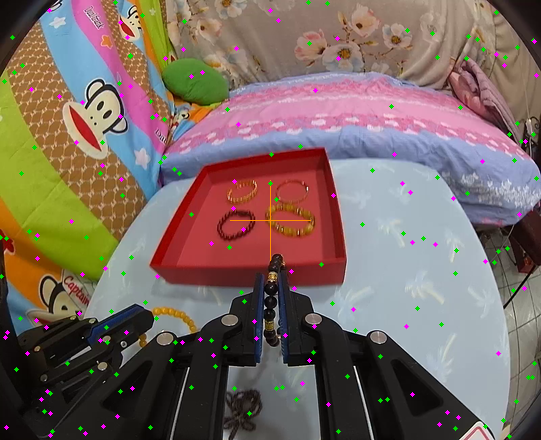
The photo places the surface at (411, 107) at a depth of 500 mm.
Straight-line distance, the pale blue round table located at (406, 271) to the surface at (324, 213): 144 mm.
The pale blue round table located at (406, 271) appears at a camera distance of 208 mm.
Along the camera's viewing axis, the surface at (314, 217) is 292 mm out.
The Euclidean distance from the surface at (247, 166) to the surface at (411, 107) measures 598 mm.
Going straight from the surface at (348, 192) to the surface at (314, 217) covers 83 mm.
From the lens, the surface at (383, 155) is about 385 mm away.
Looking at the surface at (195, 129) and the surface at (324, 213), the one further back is the surface at (195, 129).
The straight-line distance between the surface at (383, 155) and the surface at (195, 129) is 599 mm.
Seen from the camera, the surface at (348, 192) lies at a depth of 322 mm.
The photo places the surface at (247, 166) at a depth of 389 mm.
